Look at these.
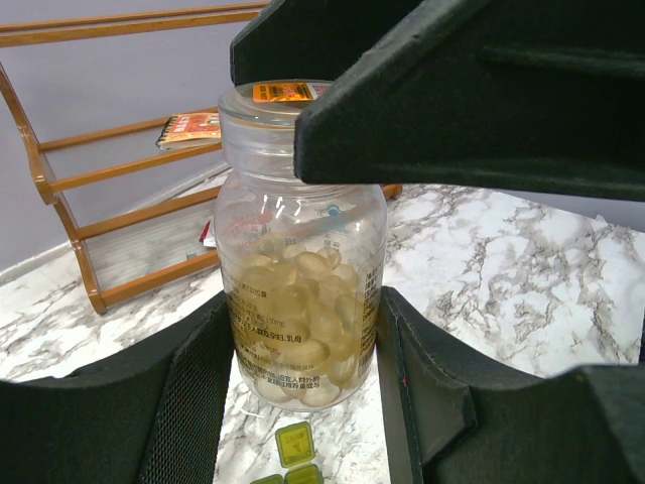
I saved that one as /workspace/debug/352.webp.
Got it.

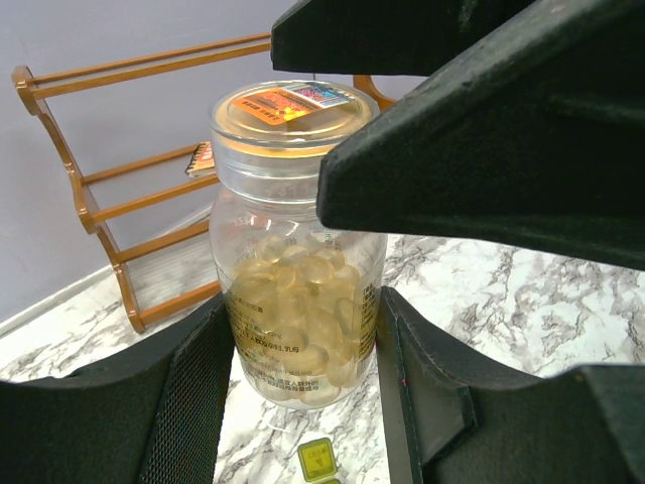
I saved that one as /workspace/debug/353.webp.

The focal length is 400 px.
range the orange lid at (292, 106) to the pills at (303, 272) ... 1.5 inches
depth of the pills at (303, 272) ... 3.8 inches
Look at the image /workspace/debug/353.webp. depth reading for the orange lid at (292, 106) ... 3.4 inches
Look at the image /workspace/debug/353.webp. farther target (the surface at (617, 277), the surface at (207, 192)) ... the surface at (207, 192)
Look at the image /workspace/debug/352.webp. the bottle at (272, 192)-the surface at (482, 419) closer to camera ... the surface at (482, 419)
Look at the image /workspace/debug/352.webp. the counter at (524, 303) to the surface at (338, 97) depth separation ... 16.9 inches
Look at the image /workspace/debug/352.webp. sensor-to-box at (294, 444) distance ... 12.3 inches
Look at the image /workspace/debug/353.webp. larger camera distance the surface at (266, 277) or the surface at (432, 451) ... the surface at (266, 277)
